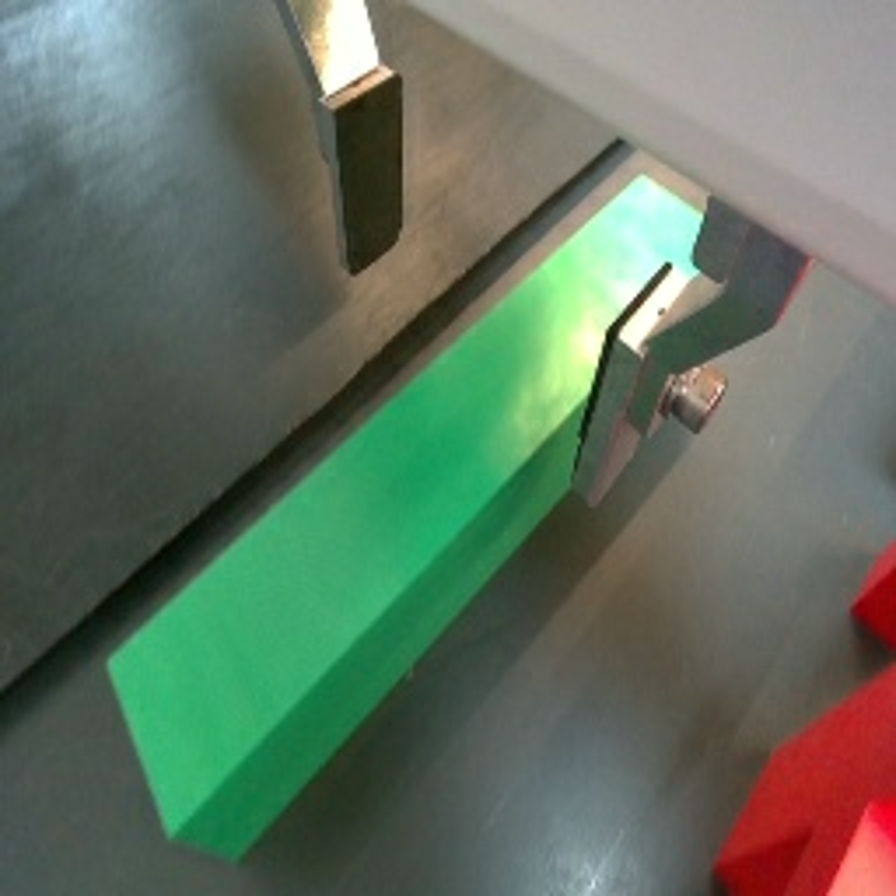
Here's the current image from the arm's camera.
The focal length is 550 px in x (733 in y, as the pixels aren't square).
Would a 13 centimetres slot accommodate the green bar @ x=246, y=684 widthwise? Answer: Yes.
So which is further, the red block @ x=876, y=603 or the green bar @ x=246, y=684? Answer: The red block.
